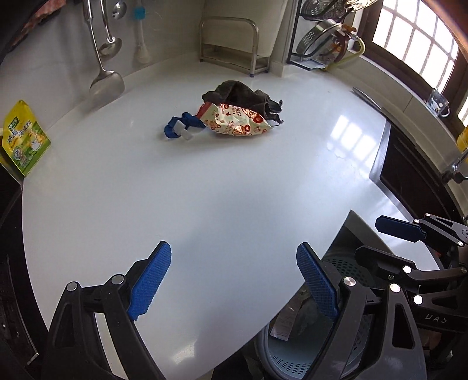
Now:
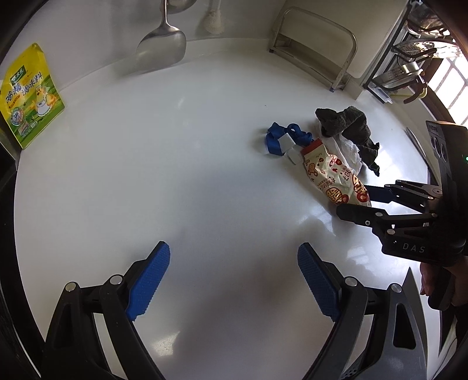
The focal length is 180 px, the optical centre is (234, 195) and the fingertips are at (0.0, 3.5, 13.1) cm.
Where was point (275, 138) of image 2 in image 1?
[172, 127]
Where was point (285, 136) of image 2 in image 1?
[177, 123]
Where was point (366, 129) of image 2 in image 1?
[256, 93]
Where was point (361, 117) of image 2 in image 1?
[236, 85]
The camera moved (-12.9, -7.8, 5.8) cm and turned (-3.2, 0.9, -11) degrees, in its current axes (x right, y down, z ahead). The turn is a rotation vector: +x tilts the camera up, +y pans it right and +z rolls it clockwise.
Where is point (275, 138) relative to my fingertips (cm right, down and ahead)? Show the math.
Same point in image 1: (172, 127)
Lens distortion: too large to triangulate
Depth ~ 19.8 cm
Right of the camera ~ 4.9 cm
Down from the camera ~ -6.7 cm
From the fingertips = (right, down, depth) - fingertips = (4.9, -6.7, 19.8) - (0.0, 3.5, 13.1) = (4.9, -10.2, 6.7) cm
Would closing now pinch that exact spot? no
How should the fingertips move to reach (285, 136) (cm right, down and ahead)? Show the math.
Same point in image 1: (177, 123)
Lens distortion: too large to triangulate
Depth ~ 19.5 cm
Right of the camera ~ 5.9 cm
Down from the camera ~ -6.9 cm
From the fingertips = (right, down, depth) - fingertips = (5.9, -6.9, 19.5) - (0.0, 3.5, 13.1) = (5.9, -10.4, 6.4) cm
Would closing now pinch that exact spot? no
